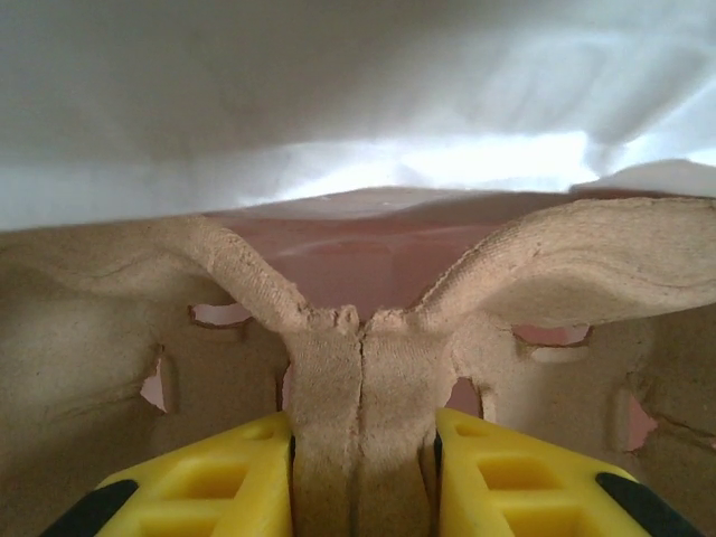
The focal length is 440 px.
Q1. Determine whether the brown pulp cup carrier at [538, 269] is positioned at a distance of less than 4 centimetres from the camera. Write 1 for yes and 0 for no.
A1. 0

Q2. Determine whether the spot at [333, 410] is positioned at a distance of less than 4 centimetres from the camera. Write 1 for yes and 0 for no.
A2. 0

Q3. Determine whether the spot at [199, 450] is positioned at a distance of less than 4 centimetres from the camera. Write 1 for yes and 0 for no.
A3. 0

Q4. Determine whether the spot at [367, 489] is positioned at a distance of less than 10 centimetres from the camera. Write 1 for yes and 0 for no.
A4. 1

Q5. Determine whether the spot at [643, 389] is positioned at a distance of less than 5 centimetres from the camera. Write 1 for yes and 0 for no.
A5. 0

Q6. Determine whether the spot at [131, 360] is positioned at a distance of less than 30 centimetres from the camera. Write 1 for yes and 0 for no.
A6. 1

